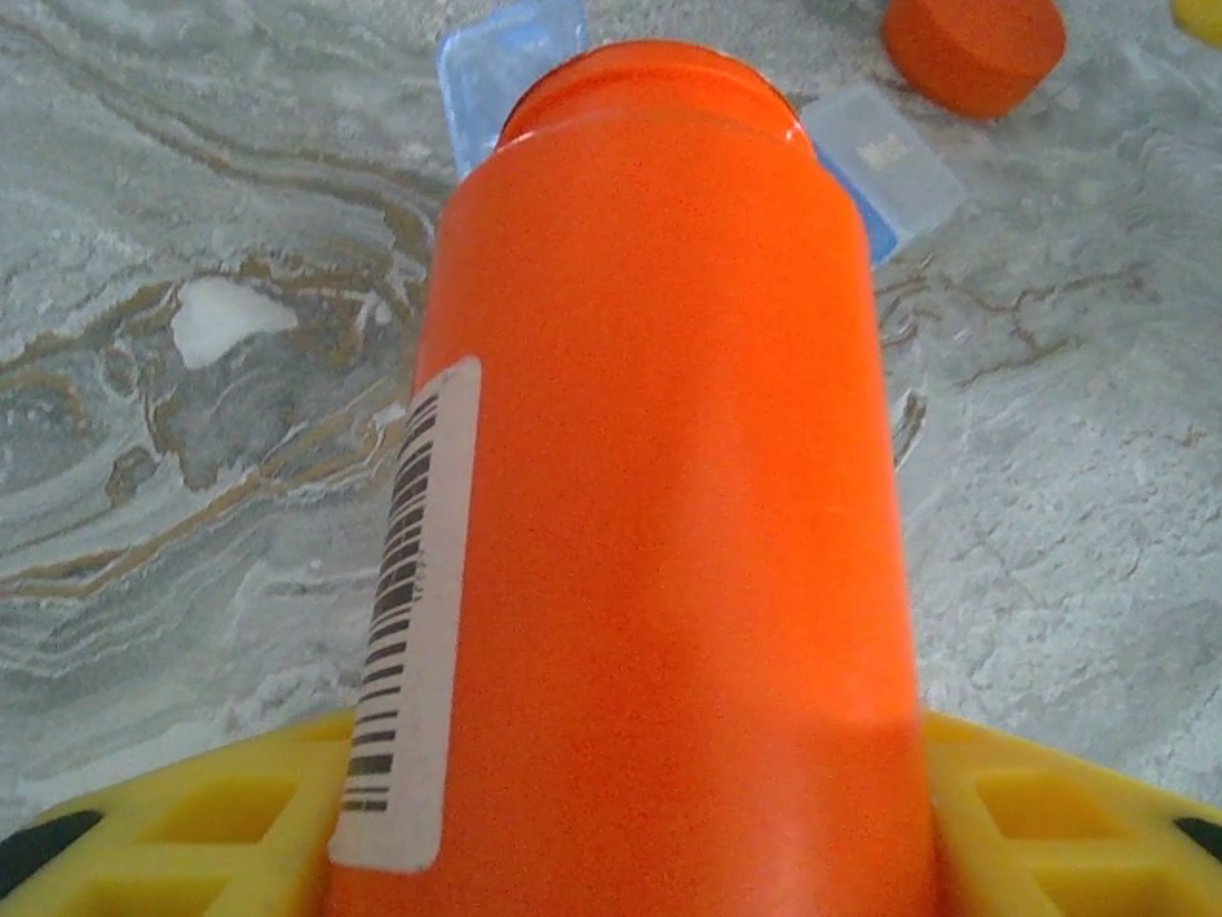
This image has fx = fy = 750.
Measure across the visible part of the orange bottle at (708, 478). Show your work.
True size ≈ 4.7 cm
Endpoints: (394, 478), (892, 478)
Size in pixels = 892 − 394 = 498 px
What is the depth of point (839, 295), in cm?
7.3
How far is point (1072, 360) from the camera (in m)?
0.200
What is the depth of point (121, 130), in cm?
15.1
